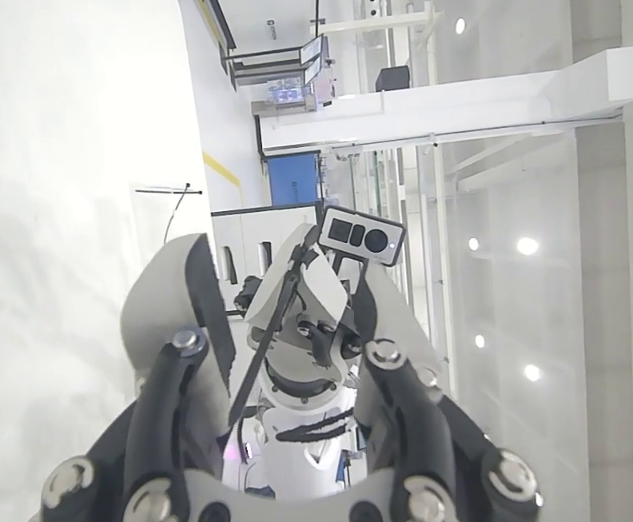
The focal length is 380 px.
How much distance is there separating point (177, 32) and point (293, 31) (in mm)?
3144

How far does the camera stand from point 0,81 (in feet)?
0.697

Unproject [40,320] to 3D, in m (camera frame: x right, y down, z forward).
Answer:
(-0.183, 0.039, 0.224)

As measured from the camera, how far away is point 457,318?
5235mm

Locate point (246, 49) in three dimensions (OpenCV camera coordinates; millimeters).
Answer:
(-666, -2005, 3379)

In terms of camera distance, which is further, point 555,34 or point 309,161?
point 309,161

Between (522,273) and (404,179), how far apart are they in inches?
81.55

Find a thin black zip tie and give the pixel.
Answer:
(264, 341)

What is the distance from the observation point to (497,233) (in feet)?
14.609

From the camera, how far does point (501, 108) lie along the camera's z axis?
3.529m

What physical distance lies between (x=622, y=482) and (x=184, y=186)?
14.936ft

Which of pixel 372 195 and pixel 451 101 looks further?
pixel 372 195

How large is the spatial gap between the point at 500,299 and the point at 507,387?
1085mm

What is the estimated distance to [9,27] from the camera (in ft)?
0.735

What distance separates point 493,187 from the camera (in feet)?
14.665

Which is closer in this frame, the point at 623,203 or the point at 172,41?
the point at 172,41

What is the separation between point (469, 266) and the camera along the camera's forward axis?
5.004 meters

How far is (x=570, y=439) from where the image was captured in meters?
3.757
